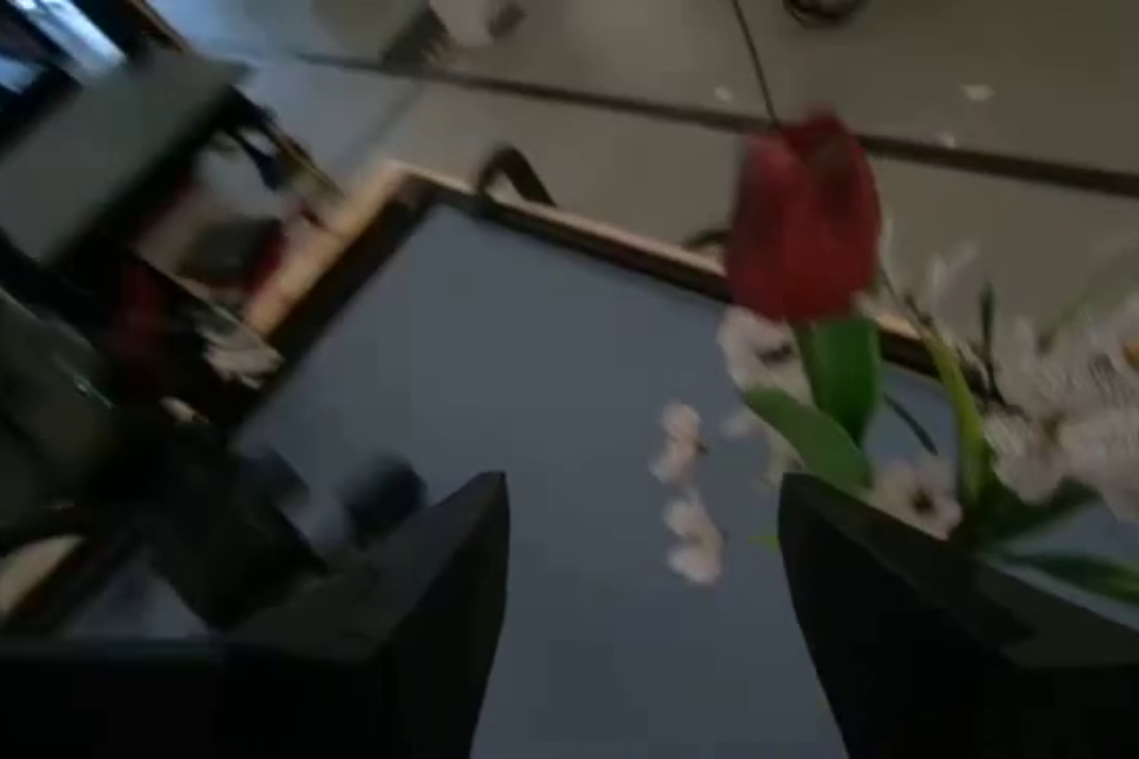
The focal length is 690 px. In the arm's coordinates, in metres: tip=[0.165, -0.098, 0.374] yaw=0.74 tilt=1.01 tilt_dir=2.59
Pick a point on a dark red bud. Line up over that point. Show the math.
Dark red bud: pixel (806, 211)
Going straight down, the gripper lands at: (871, 753)
Offset right in the image ≈ 0.033 m, after correcting for the viewing angle (in raw pixels, the point is left of the landing spot)
Offset up in the image ≈ 0.062 m
Image right, in the arm's axes = (cos(yaw), sin(yaw)) = (cos(0.74), sin(0.74)) = (0.738, 0.674)
Image up, in the arm's axes = (-sin(yaw), cos(yaw)) = (-0.674, 0.738)
Move = offset right · image right + offset up · image up = 0.033 · (0.738, 0.674) + 0.062 · (-0.674, 0.738) = (-0.017, 0.068) m
Target = tip + move = (0.165, -0.098) + (-0.017, 0.068) = (0.148, -0.030) m
Distance to move = √((-0.017)² + 0.068²) = 0.070 m
Lined up to begin with (within 0.02 m)? 0.070 ≥ 0.02, so no
